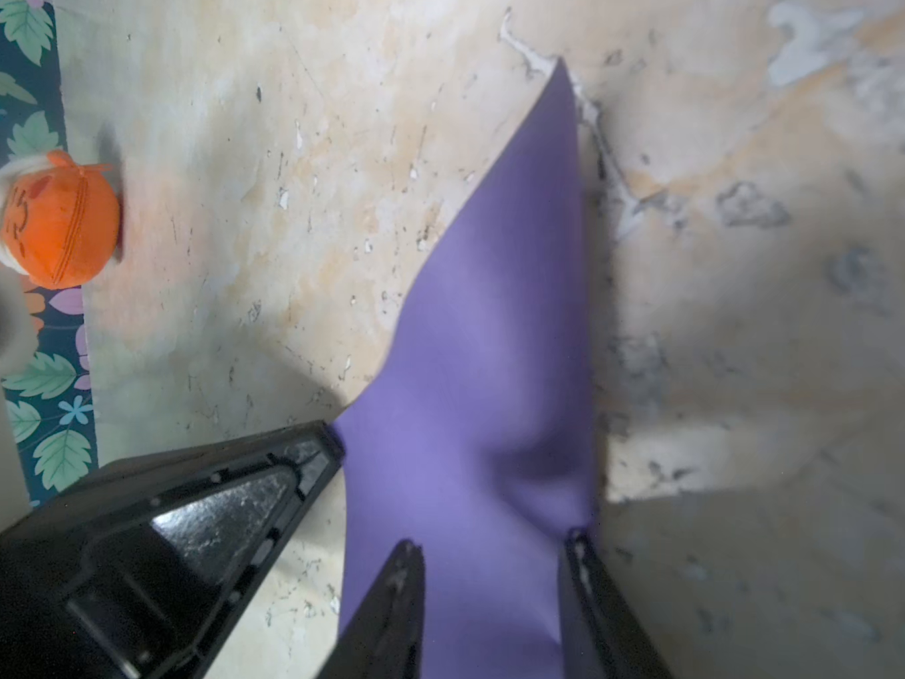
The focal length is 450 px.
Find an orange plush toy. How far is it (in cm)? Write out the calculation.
Pixel: (48, 210)
Edges: (15, 160), (70, 286)
Size in the image = sqrt((70 - 15)**2 + (286 - 160)**2) = 137 px
Actual size ~ 9.5 cm
Depth = focal length * actual size / size in the image = 450 * 9.5 / 137 = 31.2 cm
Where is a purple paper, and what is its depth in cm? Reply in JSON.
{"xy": [469, 465], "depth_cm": 11.4}
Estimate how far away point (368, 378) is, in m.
0.145
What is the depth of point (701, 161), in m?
0.078
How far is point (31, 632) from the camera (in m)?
0.106
